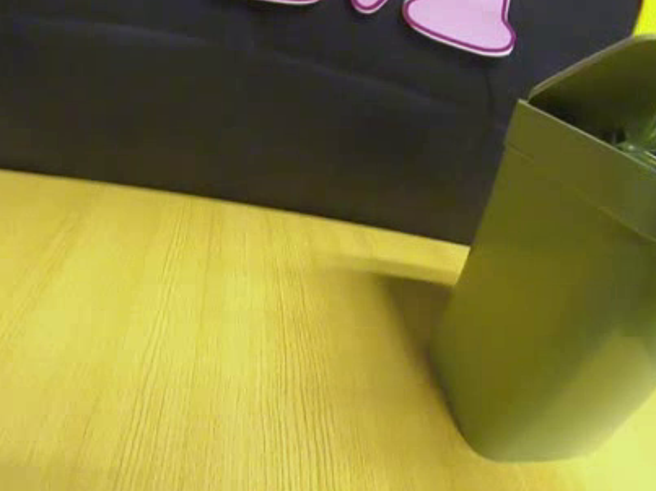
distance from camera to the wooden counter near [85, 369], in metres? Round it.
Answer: About 0.37 m.
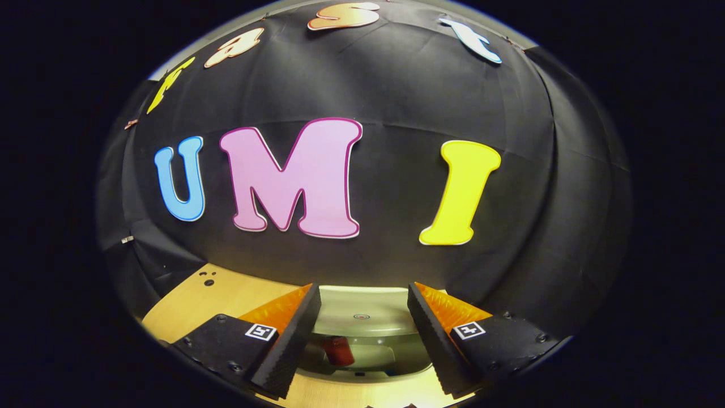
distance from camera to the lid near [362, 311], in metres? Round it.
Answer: About 0.14 m.
